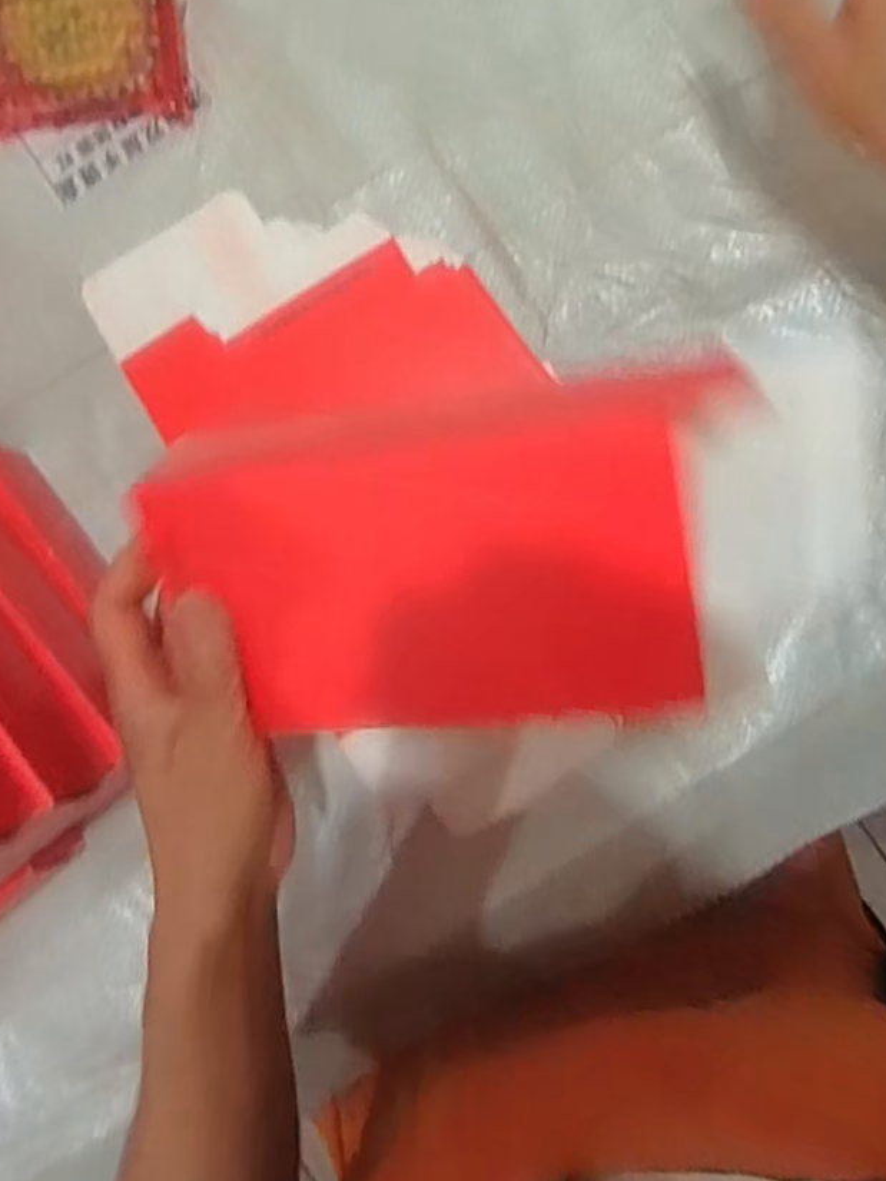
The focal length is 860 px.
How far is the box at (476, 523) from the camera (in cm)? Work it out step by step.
Edge pixels: (142, 480), (747, 384)
Actual span ≈ 19.5 cm
Span in pixels = √((747 - 142)² + (480 - 384)²) = 613 px
Depth = focal length · actual span / span in pixels = 860 · 19.5 / 613 = 27.4 cm
